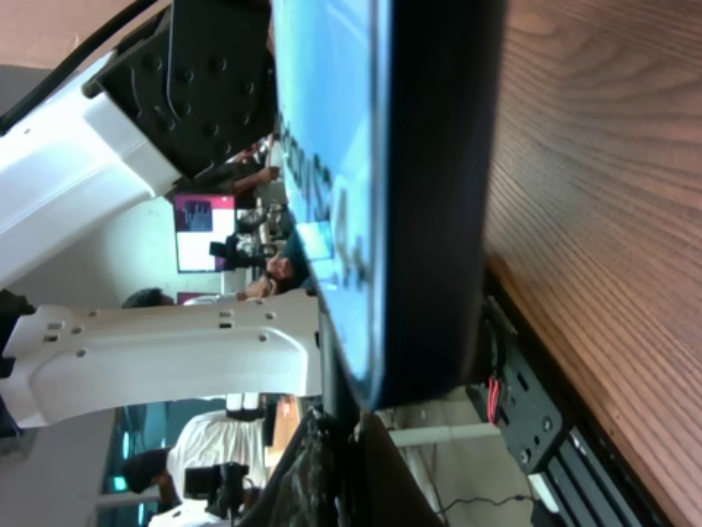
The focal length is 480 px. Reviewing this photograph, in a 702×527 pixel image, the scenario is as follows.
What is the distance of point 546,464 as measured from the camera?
33.7cm

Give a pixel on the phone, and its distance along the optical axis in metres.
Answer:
(353, 174), 0.037 metres

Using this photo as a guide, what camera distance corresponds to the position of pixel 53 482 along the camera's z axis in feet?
13.179

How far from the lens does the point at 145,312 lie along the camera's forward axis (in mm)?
322

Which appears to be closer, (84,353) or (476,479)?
(84,353)

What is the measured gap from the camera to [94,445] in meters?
4.189

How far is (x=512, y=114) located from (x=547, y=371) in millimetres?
213

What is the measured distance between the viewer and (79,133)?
21.3 centimetres

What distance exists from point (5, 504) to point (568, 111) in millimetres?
5050

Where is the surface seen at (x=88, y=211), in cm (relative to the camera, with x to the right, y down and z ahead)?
(-13.0, -2.6, 23.5)

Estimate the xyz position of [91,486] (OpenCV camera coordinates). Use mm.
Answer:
(-2228, 1917, 4077)

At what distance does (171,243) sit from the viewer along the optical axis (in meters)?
3.705

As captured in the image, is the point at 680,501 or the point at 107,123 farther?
the point at 680,501

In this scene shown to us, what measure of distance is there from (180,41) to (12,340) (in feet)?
0.725

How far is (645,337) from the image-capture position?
0.275 metres

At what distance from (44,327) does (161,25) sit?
0.676 feet

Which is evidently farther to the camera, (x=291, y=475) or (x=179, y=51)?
(x=179, y=51)

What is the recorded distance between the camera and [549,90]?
0.356 m
